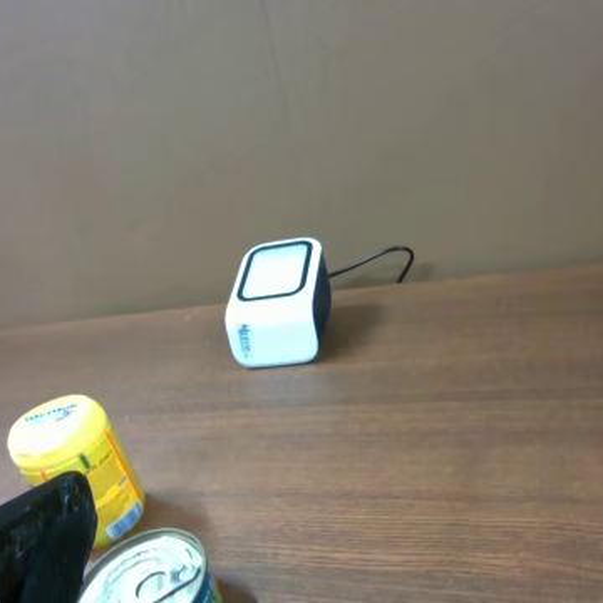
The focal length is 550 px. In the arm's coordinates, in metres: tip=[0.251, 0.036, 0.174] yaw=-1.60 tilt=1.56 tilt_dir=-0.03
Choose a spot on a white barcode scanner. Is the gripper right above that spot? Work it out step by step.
White barcode scanner: pixel (282, 292)
Going straight down, the gripper lands: below the image
Error right in the image ≈ -0.103 m
Error up in the image ≈ 0.407 m
Image right, in the arm's axes = (cos(yaw), sin(yaw)) = (cos(-1.60), sin(-1.60)) = (-0.029, -1.000)
Image up, in the arm's axes = (-sin(yaw), cos(yaw)) = (1.000, -0.029)
Move = error right · image right + error up · image up = -0.103 · (-0.029, -1.000) + 0.407 · (1.000, -0.029) = (0.410, 0.091) m
Goal = tip + move = (0.251, 0.036) + (0.410, 0.091) = (0.661, 0.127) m
Length of the move = √(0.410² + 0.091²) = 0.420 m
Lined up (within 0.02 m)? 0.420 ≥ 0.02, so no
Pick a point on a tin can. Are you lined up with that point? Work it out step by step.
Tin can: pixel (151, 570)
Going straight down, the gripper lands: below the image
Error right in the image ≈ -0.148 m
Error up in the image ≈ 0.132 m
Image right, in the arm's axes = (cos(yaw), sin(yaw)) = (cos(-1.60), sin(-1.60)) = (-0.029, -1.000)
Image up, in the arm's axes = (-sin(yaw), cos(yaw)) = (1.000, -0.029)
Move = error right · image right + error up · image up = -0.148 · (-0.029, -1.000) + 0.132 · (1.000, -0.029) = (0.136, 0.144) m
Goal = tip + move = (0.251, 0.036) + (0.136, 0.144) = (0.387, 0.180) m
Length of the move = √(0.136² + 0.144²) = 0.198 m
Lined up (within 0.02 m)? 0.198 ≥ 0.02, so no
